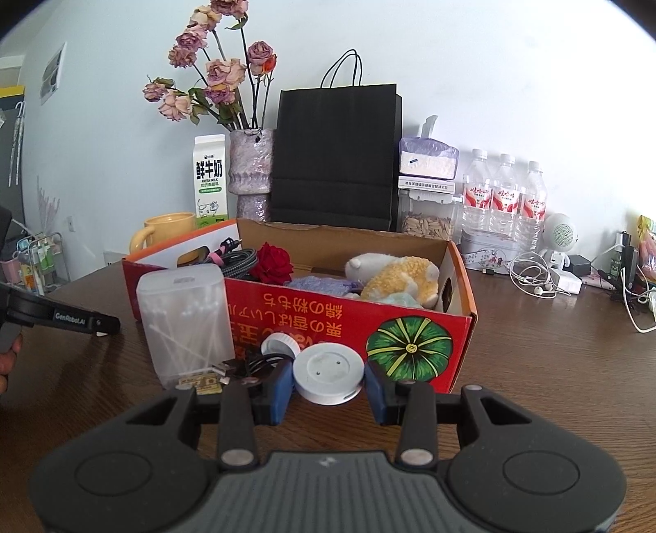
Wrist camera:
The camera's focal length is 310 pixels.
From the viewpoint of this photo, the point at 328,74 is 56.1 cm away.
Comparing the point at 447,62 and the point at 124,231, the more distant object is the point at 124,231.
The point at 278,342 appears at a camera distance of 22.1 cm.
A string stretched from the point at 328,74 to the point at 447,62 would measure 27.1 cm.
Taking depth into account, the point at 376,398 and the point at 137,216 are 115.2 cm apart.
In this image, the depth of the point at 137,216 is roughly 93.7 cm.
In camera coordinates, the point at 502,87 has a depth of 45.3 cm.
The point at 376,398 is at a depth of 10.3 cm.
